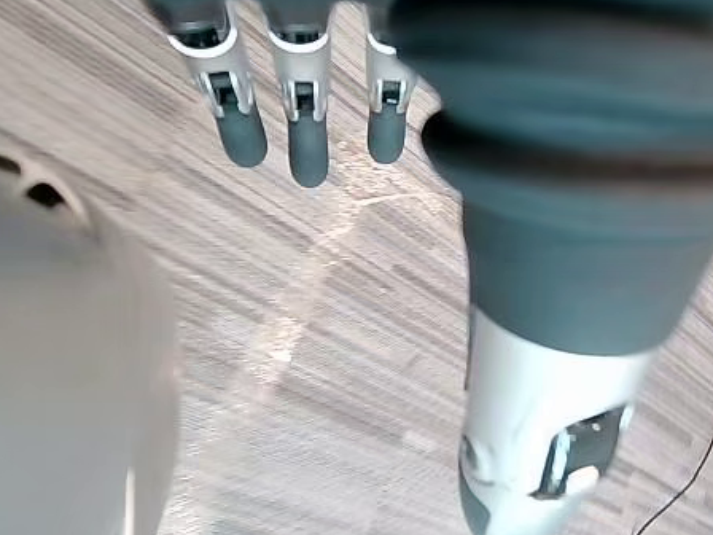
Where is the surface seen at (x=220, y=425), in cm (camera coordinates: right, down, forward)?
(-15.1, 17.6, 53.8)

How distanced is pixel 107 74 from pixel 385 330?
1.439 feet

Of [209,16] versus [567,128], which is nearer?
[567,128]

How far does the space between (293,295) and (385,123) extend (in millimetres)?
435

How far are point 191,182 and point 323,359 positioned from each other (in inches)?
10.35

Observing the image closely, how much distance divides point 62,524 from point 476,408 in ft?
0.39

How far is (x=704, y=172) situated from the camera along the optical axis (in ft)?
0.17

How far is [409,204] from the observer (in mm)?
699

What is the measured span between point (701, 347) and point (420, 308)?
0.84 metres

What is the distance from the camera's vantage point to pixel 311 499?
1.932 ft

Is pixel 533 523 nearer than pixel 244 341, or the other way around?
pixel 533 523

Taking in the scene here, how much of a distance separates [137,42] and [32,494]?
0.51m

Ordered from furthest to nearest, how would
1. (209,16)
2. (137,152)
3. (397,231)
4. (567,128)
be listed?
(397,231)
(137,152)
(209,16)
(567,128)

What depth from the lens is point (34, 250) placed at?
14.7cm

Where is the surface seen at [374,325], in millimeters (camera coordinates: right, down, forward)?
(25, 78, 654)

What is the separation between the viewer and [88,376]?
5.80 inches

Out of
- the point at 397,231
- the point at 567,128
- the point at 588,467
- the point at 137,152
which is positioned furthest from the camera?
the point at 397,231

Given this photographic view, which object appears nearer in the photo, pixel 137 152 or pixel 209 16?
pixel 209 16

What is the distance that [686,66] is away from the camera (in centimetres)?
4.4

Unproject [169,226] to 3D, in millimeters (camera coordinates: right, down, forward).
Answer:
(-200, -44, 521)

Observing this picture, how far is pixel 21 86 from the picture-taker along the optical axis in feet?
1.51

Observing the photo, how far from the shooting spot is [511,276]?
6.6 cm

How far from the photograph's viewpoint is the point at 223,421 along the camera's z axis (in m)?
0.54
